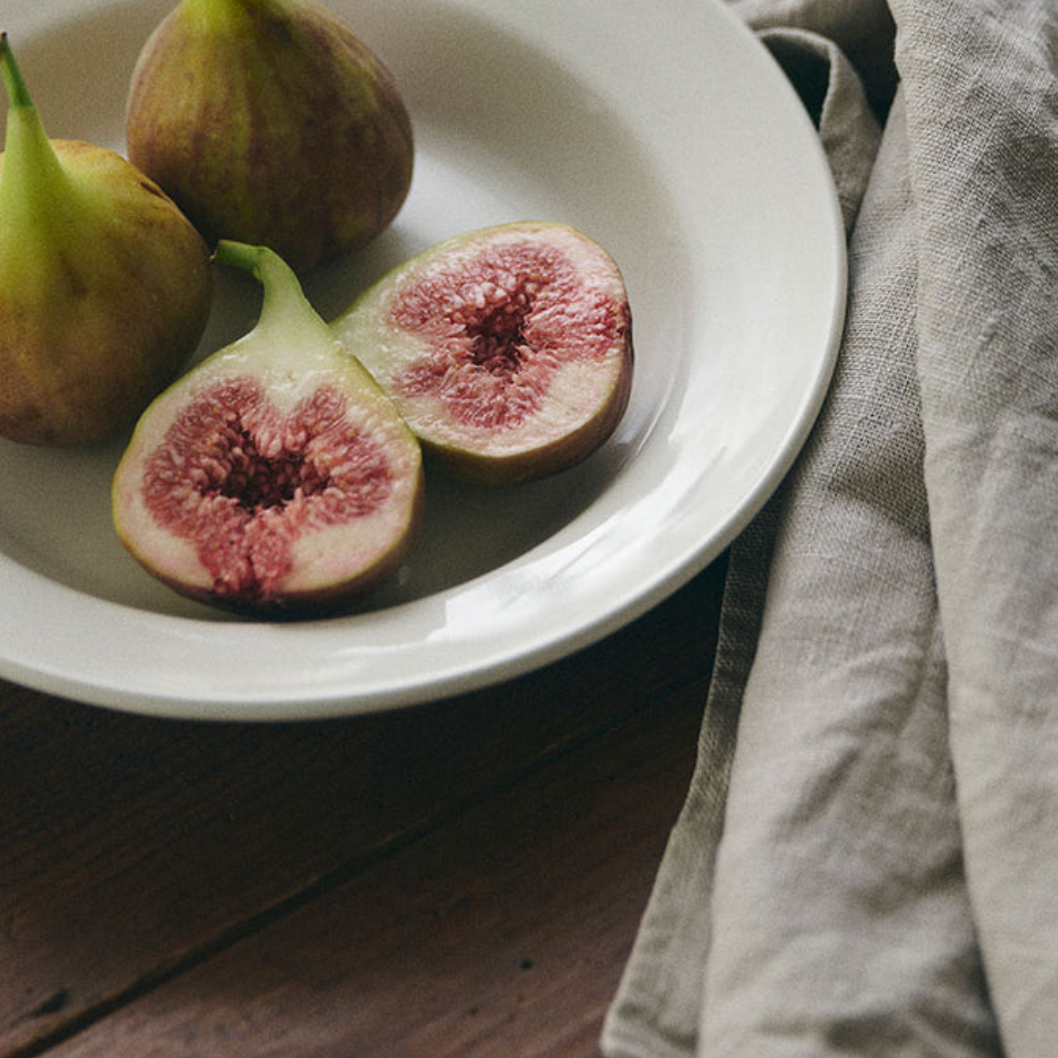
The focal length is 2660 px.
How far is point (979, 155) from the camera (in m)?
0.462
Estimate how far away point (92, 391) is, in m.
0.435
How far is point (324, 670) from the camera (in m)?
0.410
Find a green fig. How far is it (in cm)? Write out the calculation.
Location: (271, 469)
Opposite edges: (257, 614), (284, 260)
Span in the image = sqrt((284 - 257)**2 + (614 - 260)**2) = 355 px
Physical span ~ 5.8 cm
Depth = focal length * physical span / span in the image = 2660 * 5.8 / 355 = 43.5 cm
